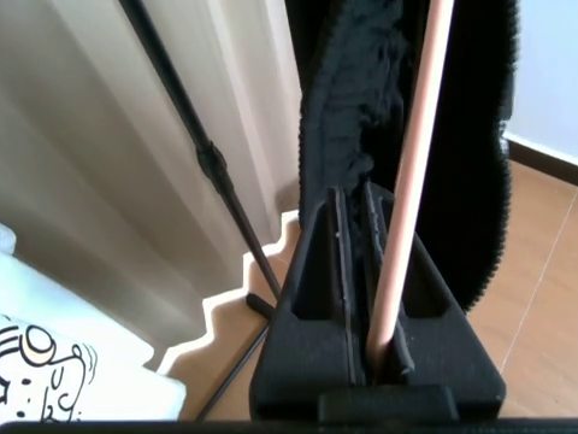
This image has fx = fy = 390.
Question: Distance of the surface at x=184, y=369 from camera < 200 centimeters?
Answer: Yep.

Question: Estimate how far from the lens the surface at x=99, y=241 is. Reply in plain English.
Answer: The estimated depth of the surface at x=99, y=241 from the camera is 75.4 centimeters.

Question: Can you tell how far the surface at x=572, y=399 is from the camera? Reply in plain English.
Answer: In this image, the depth of the surface at x=572, y=399 is roughly 97.1 centimeters.

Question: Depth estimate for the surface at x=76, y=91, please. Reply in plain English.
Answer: Measured from the camera, the surface at x=76, y=91 is 60.8 centimeters away.

